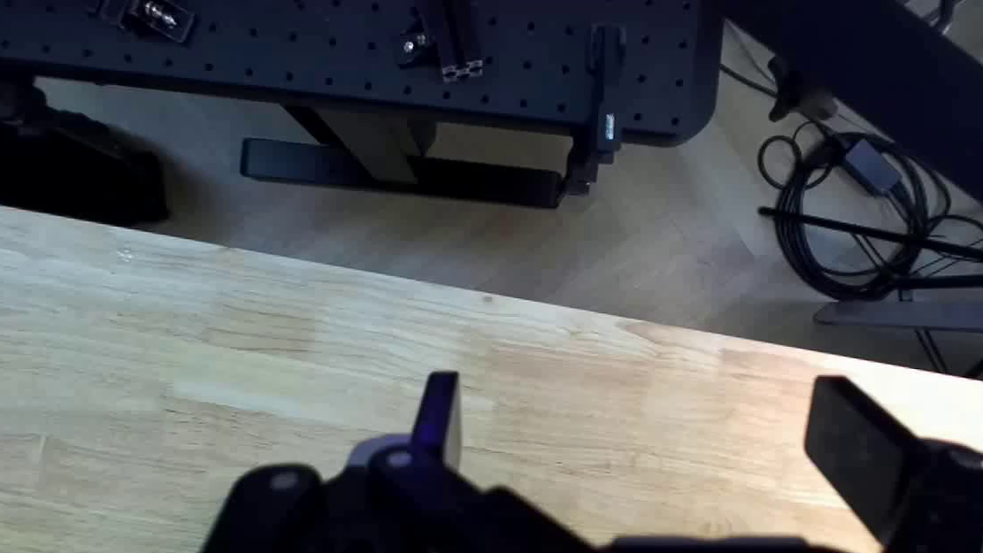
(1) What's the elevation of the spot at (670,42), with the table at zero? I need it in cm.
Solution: ~2.5 cm
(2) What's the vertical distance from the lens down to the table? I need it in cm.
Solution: ~58.5 cm
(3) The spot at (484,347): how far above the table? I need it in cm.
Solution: ~0.0 cm
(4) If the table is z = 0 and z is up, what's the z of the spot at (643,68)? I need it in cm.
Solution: ~2.6 cm
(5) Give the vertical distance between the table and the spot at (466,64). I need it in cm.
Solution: ~2.5 cm
